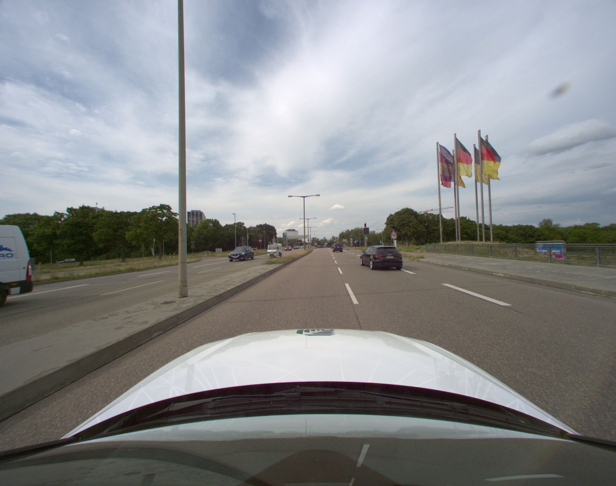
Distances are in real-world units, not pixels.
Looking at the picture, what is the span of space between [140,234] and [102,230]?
29.4 feet

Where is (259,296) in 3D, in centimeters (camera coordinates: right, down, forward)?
(-156, 159, 678)

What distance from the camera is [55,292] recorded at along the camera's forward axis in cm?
926

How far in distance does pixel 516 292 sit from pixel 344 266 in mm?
9457

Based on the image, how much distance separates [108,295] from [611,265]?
20079 millimetres

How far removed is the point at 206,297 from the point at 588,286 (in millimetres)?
10887

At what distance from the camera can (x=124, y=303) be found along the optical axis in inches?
255

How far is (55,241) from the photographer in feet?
26.5

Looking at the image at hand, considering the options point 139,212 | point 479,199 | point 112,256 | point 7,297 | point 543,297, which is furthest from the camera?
point 112,256

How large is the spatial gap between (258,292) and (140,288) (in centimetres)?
528

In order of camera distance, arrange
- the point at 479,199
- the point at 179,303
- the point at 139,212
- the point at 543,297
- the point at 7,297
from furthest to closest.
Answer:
the point at 139,212, the point at 479,199, the point at 7,297, the point at 543,297, the point at 179,303

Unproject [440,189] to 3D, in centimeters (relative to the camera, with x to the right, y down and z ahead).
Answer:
(2350, -948, 4215)

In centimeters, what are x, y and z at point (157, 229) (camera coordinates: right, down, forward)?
(-2740, -216, 4075)

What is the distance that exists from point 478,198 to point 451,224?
3863 cm

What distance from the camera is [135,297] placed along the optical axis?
724 cm

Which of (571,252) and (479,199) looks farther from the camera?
(479,199)

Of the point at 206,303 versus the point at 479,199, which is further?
the point at 479,199

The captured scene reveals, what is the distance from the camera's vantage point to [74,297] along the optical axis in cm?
792

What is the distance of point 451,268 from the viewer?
13.4 m

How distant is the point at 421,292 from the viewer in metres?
7.09

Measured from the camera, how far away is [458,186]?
38914 millimetres

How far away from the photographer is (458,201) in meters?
38.9

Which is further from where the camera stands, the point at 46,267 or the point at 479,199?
the point at 479,199
